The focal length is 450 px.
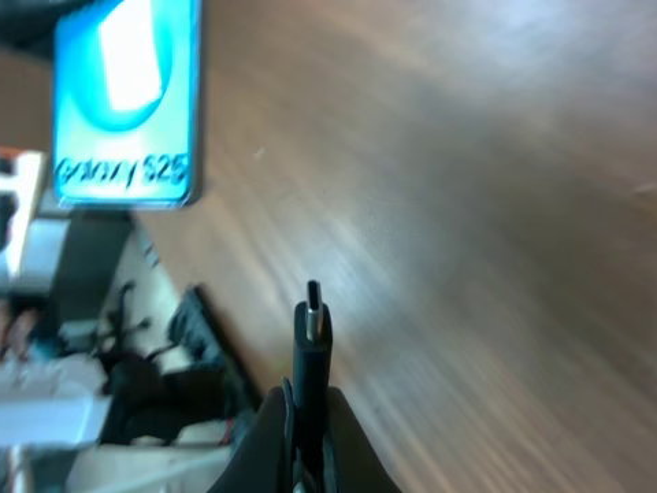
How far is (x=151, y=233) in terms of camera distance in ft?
2.29

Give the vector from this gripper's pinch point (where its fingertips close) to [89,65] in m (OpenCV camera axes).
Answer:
(-0.082, -0.101, 0.061)

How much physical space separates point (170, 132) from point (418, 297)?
0.821ft

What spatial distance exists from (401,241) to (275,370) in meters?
0.21

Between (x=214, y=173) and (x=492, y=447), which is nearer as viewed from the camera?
(x=492, y=447)

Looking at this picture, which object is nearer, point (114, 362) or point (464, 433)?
point (464, 433)

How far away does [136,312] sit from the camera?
2.78m

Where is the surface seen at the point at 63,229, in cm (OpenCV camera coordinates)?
(-157.8, -10.3, 255.8)

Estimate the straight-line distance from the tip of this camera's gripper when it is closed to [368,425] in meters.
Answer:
0.31

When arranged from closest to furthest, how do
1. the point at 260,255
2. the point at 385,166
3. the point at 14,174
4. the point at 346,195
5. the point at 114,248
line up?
the point at 385,166 → the point at 346,195 → the point at 260,255 → the point at 14,174 → the point at 114,248

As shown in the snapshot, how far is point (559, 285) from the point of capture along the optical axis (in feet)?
0.91

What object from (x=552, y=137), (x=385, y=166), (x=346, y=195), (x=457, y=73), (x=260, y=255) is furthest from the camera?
(x=260, y=255)

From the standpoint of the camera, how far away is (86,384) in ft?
1.24

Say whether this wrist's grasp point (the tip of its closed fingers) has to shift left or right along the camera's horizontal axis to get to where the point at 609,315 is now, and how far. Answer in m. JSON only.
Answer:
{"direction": "right", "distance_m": 0.165}

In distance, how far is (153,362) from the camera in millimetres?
453

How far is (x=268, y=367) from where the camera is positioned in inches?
18.81

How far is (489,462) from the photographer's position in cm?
30.6

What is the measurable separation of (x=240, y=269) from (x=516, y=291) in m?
0.32

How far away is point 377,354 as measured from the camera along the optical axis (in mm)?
375

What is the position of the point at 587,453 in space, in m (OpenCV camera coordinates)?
(0.151, 0.121, 0.265)

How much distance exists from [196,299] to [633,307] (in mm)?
457

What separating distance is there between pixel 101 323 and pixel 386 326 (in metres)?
3.27

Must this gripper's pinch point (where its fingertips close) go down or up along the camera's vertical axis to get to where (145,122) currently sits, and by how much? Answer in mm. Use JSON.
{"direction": "up", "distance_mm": 77}

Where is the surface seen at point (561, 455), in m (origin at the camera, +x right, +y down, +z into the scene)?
(0.142, 0.127, 0.275)

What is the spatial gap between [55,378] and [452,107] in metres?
0.39

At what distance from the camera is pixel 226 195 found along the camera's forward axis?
542 millimetres

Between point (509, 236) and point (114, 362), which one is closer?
point (509, 236)
